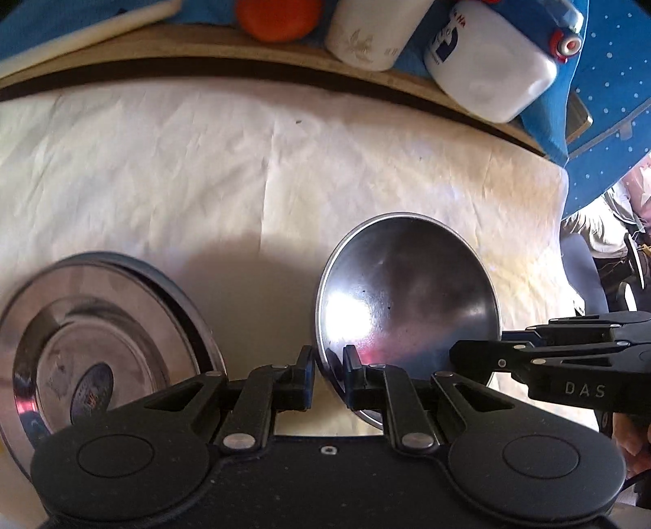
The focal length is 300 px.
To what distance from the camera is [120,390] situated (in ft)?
0.498

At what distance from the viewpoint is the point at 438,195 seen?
0.264 metres

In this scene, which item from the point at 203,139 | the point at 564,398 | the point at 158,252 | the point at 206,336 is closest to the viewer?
the point at 564,398

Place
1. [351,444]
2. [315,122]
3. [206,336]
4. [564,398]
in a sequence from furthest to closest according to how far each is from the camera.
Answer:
1. [315,122]
2. [206,336]
3. [564,398]
4. [351,444]

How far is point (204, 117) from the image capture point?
22.0 centimetres

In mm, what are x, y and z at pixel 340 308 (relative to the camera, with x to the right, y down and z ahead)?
(8, 14, 165)

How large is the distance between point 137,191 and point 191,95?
10.6 centimetres

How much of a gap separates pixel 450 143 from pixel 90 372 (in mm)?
359

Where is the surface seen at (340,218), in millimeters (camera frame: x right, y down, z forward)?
(11, -48, 231)

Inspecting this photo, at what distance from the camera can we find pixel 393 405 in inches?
2.99

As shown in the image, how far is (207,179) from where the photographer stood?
0.210 metres

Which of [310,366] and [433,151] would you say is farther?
[433,151]

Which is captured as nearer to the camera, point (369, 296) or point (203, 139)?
point (369, 296)

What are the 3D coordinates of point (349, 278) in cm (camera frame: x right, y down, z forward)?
(1.3, -0.2, 16.9)

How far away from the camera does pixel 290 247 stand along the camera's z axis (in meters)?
0.213

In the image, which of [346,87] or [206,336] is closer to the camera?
[206,336]

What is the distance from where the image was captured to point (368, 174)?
250 mm

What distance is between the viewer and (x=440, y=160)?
0.885 feet

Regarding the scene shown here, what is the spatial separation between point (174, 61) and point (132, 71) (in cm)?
4.5

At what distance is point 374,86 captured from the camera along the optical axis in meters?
0.255

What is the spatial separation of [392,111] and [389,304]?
0.199 meters

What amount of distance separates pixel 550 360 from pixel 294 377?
11.9 cm

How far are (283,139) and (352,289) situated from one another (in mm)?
149
